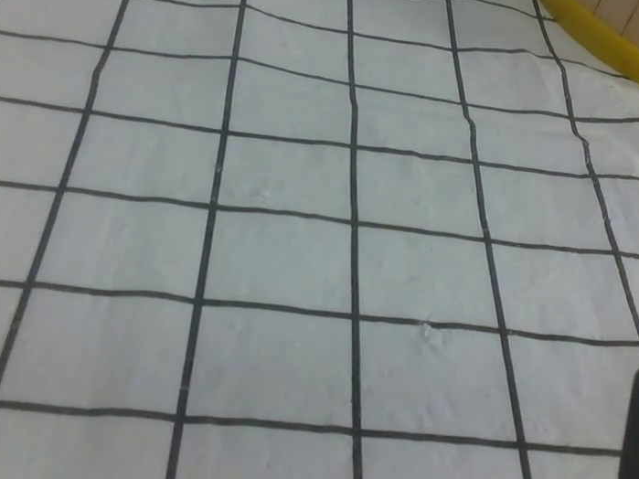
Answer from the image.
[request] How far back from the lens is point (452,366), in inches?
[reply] 9.7 inches
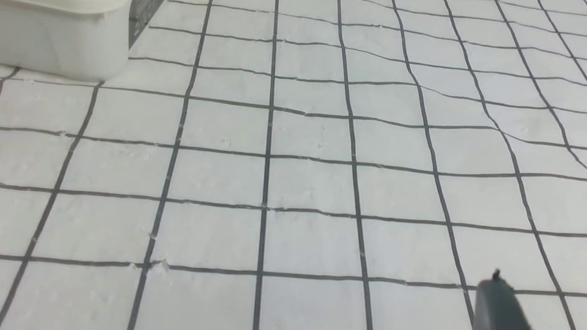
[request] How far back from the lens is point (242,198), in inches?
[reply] 12.7 inches
